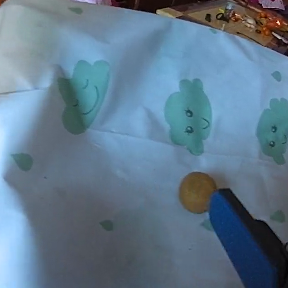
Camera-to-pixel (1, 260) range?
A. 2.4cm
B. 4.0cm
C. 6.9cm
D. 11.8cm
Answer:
D
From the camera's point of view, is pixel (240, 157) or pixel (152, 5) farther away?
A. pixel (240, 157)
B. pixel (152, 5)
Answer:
B
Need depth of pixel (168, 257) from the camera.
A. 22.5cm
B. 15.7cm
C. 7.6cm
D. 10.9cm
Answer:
B
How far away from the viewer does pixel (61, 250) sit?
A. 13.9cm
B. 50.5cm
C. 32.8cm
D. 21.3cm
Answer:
A
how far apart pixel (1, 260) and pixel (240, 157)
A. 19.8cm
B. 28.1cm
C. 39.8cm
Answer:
A
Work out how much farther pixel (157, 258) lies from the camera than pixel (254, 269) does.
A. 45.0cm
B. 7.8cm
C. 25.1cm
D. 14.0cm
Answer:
B
